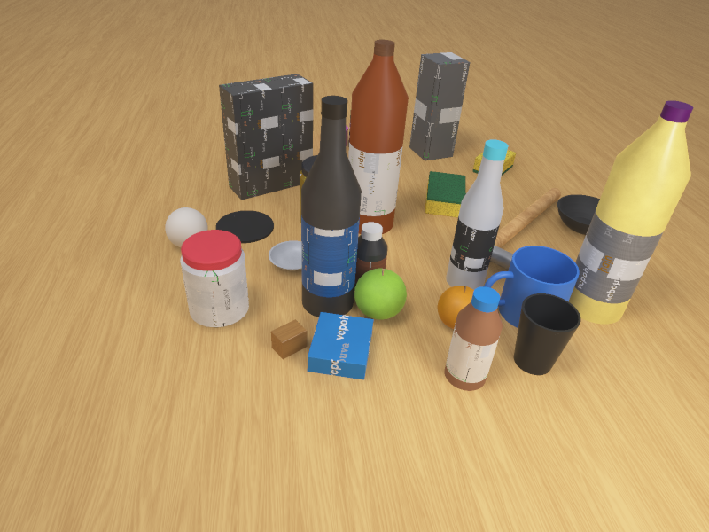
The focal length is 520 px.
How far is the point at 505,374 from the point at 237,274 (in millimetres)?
371

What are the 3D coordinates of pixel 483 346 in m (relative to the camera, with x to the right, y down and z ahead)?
(0.149, 0.093, 0.606)

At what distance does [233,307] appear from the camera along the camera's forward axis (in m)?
0.702

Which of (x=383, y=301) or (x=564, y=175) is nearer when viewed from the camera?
(x=383, y=301)

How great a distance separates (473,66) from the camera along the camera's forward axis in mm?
1784

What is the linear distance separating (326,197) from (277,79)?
421mm

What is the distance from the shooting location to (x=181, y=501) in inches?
20.51

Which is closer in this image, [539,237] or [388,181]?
[388,181]

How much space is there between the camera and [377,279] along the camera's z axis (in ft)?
2.342

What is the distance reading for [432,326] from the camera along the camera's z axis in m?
0.743

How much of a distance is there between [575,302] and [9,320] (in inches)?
31.30

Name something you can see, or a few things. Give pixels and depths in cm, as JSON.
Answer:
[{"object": "bottle", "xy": [474, 340], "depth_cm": 60.3}, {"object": "box", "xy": [267, 132], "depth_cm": 94.3}]

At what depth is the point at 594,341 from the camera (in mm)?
737

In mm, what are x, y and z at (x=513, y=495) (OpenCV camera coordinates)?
(166, 239, 546)

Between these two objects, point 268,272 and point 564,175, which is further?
point 564,175

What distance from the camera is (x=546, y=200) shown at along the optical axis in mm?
1007

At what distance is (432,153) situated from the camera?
116.8 centimetres

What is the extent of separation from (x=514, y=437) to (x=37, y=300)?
664mm
